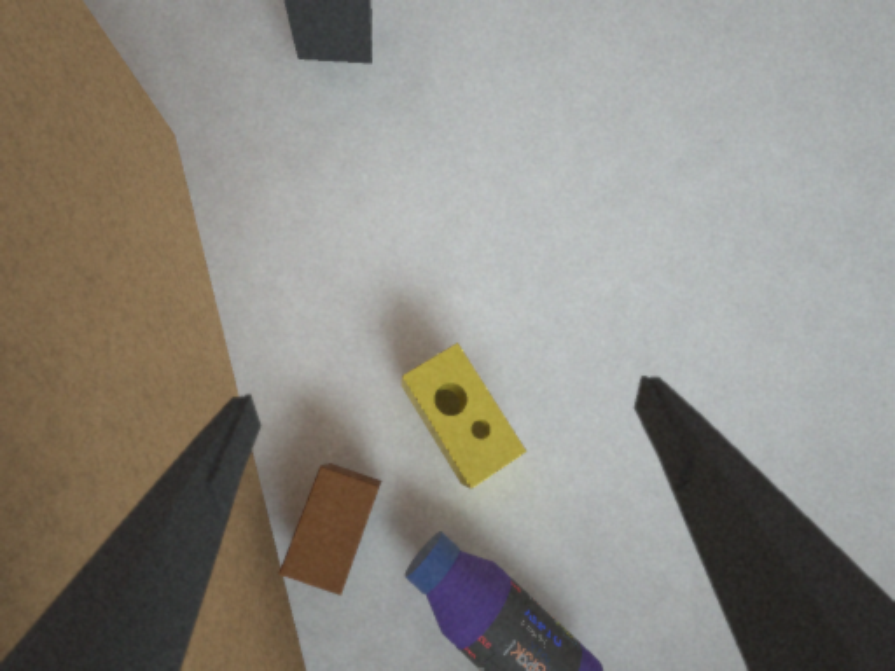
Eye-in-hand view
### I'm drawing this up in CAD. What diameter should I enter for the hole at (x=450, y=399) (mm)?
18

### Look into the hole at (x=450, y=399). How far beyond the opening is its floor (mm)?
32

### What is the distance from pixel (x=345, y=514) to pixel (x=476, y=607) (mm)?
79

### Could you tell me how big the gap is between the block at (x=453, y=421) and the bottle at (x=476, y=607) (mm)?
27

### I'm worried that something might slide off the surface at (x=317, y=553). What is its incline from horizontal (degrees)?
0

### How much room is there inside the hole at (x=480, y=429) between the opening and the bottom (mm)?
13

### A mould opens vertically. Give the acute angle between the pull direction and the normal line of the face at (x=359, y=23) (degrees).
90

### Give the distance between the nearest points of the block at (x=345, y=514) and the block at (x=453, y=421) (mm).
39

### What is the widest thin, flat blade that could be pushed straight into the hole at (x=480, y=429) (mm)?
11

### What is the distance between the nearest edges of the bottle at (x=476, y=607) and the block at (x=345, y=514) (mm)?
28

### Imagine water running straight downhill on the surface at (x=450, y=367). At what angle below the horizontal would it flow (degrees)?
0

